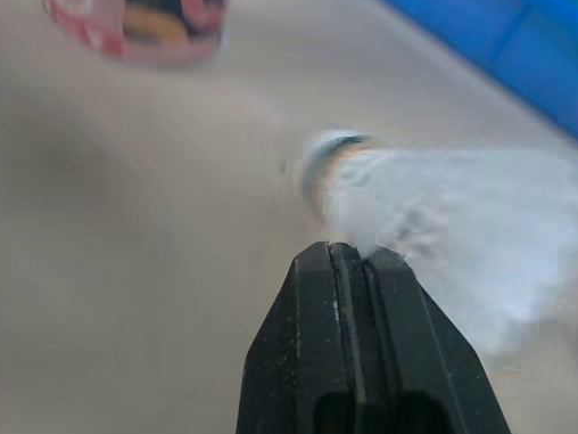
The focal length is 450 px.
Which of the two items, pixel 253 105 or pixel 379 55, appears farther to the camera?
pixel 379 55

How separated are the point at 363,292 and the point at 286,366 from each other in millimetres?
19

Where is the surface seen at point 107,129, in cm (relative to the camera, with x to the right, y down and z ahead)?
(-5.5, -2.7, 13.6)

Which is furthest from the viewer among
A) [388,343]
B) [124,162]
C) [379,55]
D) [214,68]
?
[379,55]

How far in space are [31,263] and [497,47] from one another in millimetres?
270

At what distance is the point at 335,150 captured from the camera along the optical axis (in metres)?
0.143

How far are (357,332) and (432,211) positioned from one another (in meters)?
0.061

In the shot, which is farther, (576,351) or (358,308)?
(576,351)

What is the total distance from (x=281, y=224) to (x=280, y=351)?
6.9 cm

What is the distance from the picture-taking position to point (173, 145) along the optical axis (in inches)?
5.54

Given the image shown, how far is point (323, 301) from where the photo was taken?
0.225 feet

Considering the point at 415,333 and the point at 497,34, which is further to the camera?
the point at 497,34

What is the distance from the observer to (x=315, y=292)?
0.231 ft

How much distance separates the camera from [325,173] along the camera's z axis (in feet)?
0.447

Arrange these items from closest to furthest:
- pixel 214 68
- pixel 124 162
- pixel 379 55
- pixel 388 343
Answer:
pixel 388 343
pixel 124 162
pixel 214 68
pixel 379 55

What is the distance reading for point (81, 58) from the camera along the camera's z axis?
154 mm

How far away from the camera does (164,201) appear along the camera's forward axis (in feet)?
0.407

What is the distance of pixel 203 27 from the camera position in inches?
5.96

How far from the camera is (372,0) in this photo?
29.0cm

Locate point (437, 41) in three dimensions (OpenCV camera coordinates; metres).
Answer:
(0.097, -0.114, 0.284)

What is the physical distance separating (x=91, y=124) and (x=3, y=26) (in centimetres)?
5.5

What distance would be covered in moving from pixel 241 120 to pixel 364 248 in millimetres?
85

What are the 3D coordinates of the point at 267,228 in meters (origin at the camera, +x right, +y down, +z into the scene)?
(-0.006, 0.003, 0.128)
